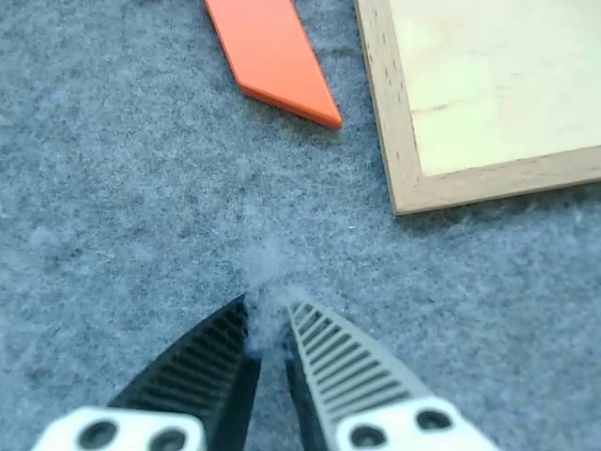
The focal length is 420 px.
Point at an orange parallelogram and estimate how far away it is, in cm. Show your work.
Location: (272, 51)
Opposite edges: (235, 79), (312, 47)
Span in the image = sqrt((312 - 235)^2 + (79 - 47)^2) = 83 px
Physical span ≈ 2.5 cm
Distance from the camera = focal length * physical span / span in the image = 420 * 2.5 / 83 = 12.7 cm
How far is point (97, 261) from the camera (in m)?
0.139
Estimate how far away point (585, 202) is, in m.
0.122
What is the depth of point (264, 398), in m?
0.130
